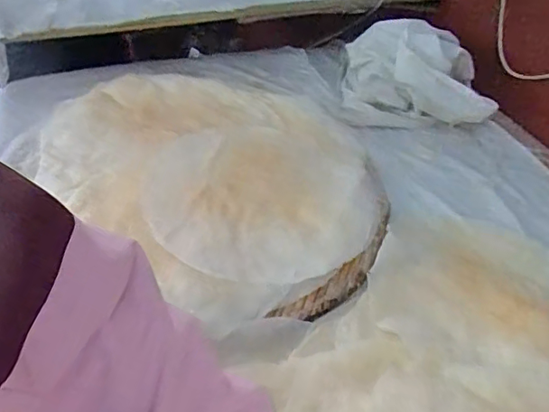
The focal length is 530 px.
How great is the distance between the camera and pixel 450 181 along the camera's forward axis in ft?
3.274

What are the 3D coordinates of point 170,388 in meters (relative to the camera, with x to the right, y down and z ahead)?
(-0.068, 0.119, 0.348)

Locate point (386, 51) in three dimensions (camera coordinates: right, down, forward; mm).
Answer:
(223, -308, 1062)

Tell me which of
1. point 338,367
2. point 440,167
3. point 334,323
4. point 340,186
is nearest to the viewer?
point 338,367

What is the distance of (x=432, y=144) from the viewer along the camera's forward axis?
107.0 centimetres

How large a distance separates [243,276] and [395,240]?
0.821 feet

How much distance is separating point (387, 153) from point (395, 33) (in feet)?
0.808

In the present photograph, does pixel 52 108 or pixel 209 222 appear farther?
pixel 52 108

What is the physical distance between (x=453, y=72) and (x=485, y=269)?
43.9cm

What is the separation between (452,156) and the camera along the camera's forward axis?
1047 mm

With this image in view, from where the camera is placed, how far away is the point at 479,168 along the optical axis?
102.5 cm

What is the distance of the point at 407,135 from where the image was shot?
1.082 m

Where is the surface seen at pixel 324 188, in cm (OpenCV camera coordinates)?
(8.6, -3.1, 91.7)

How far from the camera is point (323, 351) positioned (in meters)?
0.669

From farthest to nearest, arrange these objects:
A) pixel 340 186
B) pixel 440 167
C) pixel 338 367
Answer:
pixel 440 167 > pixel 340 186 > pixel 338 367

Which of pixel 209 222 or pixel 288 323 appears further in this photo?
pixel 209 222

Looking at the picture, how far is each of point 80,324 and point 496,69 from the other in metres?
1.033

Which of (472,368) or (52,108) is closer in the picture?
(472,368)

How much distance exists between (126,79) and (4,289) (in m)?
0.836

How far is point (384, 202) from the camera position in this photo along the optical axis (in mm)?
895

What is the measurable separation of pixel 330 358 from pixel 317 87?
0.688 meters

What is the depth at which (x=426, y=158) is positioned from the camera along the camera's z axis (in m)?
1.044

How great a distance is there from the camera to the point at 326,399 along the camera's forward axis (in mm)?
606
